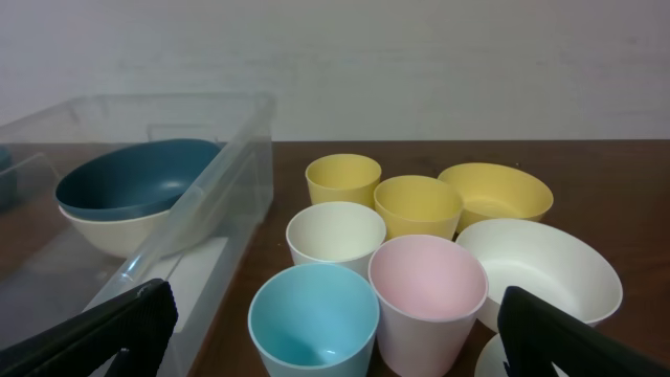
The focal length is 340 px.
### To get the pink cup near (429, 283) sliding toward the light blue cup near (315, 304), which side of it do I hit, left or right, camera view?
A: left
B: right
B

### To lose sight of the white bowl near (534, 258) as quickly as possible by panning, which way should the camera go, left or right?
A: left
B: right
A

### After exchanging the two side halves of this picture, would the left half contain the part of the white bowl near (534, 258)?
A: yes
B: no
A

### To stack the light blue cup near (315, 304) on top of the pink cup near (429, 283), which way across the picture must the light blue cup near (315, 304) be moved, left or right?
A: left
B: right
B

